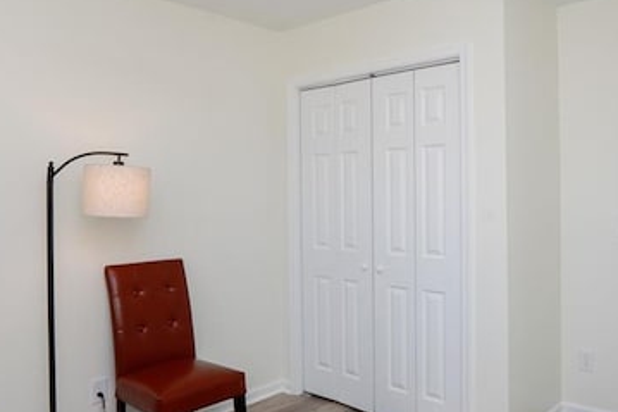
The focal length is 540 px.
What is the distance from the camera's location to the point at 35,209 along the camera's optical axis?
280 centimetres

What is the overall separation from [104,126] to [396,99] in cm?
158

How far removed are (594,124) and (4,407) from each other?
331 cm

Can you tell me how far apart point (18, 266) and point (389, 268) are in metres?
1.87

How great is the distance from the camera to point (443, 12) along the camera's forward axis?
9.20 ft

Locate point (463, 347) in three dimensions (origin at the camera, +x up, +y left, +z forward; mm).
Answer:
(-746, -825, 2788)

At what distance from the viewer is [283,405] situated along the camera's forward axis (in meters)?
3.58

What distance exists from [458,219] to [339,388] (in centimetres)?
143

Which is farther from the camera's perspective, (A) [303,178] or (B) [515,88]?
(A) [303,178]

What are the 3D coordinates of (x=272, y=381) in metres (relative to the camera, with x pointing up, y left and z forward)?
(-1.18, 0.22, 3.78)

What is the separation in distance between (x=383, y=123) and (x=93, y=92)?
1551 mm

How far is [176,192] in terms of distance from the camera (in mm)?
3286

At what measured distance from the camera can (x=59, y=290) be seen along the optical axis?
9.46 ft

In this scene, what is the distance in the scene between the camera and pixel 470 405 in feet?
9.03

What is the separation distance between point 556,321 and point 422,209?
1056 mm

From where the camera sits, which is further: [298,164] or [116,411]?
[298,164]

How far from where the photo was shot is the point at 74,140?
292 centimetres

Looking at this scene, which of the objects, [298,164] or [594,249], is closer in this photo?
[594,249]

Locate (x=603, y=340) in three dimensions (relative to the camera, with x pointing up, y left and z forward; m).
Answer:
(-0.77, -1.69, 2.91)

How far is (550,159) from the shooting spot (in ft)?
9.67

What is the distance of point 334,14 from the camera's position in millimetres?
3373
